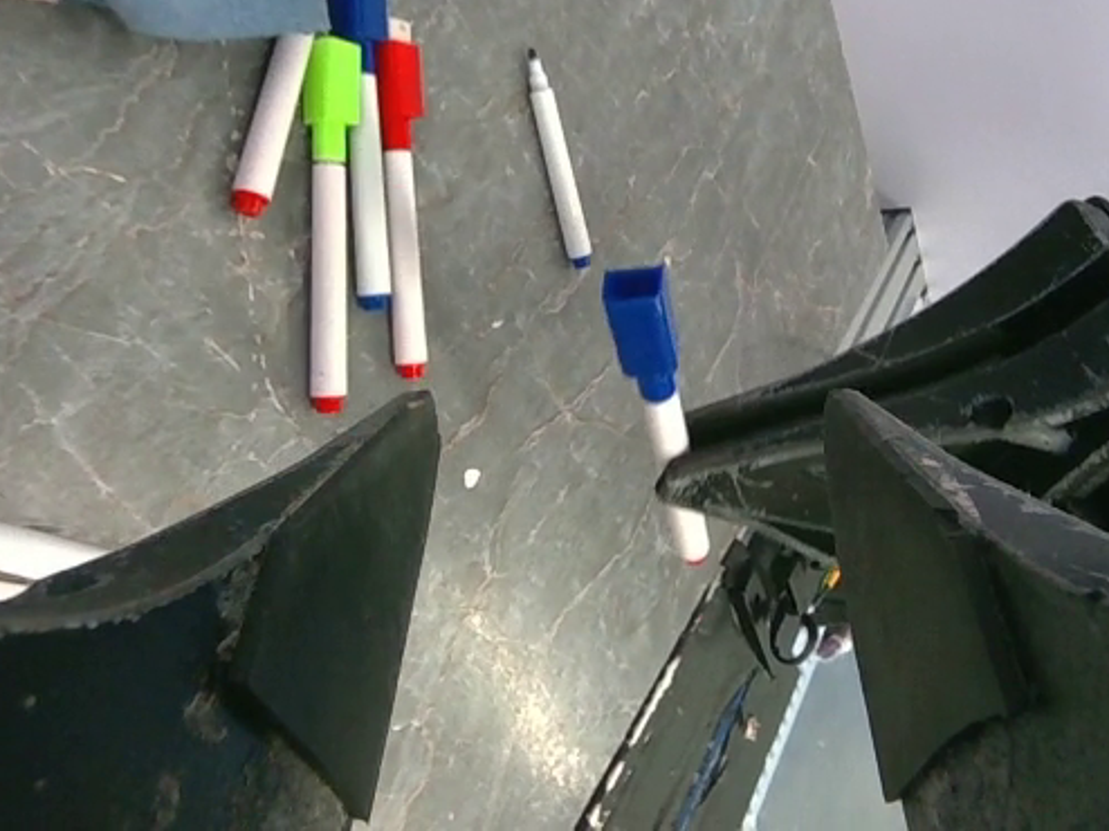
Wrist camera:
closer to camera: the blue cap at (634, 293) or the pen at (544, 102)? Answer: blue cap
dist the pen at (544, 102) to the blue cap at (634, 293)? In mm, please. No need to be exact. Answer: 174
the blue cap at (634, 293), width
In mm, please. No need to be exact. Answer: 13
